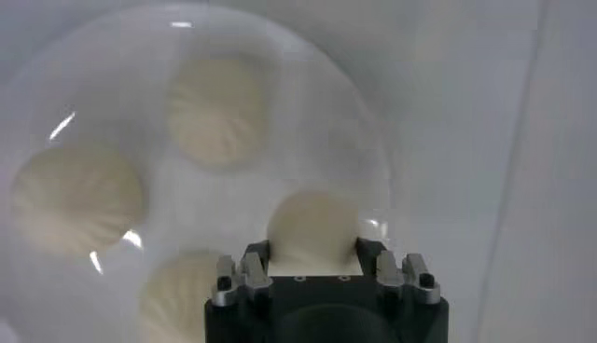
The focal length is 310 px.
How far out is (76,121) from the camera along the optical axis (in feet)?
0.75

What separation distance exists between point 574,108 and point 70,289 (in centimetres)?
53.2

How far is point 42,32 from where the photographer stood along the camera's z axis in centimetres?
22.6

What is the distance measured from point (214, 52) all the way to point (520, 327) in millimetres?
458

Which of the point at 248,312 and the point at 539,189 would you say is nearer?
the point at 248,312

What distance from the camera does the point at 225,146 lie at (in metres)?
0.26

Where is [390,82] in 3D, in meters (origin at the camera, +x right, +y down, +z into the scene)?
(0.087, -0.092, 0.297)

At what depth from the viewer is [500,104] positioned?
0.33 meters

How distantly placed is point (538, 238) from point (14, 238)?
0.51 meters

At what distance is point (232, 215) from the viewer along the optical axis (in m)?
0.27

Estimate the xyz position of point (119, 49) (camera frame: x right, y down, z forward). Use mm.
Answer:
(-133, -93, 223)

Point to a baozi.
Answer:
[314,229]

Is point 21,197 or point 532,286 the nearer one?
point 21,197

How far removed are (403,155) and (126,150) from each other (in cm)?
25.0

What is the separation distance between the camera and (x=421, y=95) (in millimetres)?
306

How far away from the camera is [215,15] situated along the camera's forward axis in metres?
0.23

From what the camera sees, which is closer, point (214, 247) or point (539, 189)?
point (214, 247)

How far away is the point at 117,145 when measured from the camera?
23.9 cm
